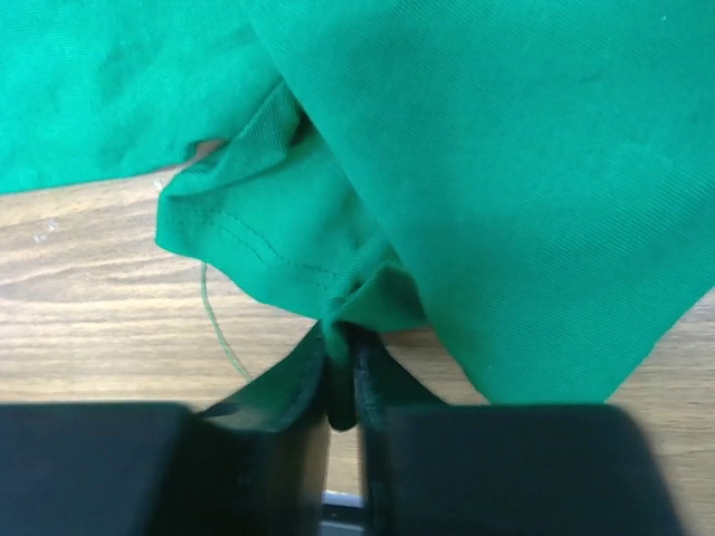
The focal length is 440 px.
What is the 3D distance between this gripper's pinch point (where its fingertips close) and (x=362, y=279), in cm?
2.4

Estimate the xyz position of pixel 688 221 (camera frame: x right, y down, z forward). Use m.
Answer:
(0.075, -0.011, 0.099)

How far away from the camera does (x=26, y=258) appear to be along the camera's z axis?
0.19 m

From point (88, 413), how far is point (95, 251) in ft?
0.54

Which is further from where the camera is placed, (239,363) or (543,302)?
(239,363)

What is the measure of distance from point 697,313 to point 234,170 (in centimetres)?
13.9

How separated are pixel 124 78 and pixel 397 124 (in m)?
0.09

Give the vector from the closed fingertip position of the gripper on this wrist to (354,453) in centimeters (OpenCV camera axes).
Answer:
(0.3, 5.6, 3.2)

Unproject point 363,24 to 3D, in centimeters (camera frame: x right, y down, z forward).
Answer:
(0.1, -5.5, 9.8)

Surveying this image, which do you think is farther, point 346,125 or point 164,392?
point 164,392

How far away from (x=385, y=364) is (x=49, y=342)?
18.8 centimetres

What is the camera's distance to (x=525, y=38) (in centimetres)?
9.4

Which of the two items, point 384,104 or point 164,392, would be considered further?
point 164,392

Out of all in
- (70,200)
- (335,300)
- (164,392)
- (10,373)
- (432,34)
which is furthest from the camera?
(10,373)

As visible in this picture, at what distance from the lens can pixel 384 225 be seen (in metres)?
0.11

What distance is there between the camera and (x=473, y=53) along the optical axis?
97 mm

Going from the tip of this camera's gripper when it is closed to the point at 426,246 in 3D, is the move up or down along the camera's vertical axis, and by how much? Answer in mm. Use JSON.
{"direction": "up", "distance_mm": 26}

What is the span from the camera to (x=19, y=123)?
152 millimetres

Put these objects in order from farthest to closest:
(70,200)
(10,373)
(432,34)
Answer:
1. (10,373)
2. (70,200)
3. (432,34)

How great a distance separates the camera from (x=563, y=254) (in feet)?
0.34

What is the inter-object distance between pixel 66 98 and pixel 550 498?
172 millimetres

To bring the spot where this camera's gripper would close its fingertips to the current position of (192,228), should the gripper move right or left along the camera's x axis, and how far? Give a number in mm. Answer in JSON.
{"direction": "left", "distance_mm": 51}

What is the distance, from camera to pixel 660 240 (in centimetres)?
10.1

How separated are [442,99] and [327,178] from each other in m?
0.04

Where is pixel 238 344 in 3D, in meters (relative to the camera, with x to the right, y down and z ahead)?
(-0.048, 0.029, 0.175)

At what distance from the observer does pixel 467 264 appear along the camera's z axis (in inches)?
4.35

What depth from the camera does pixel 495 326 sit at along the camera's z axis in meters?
0.11
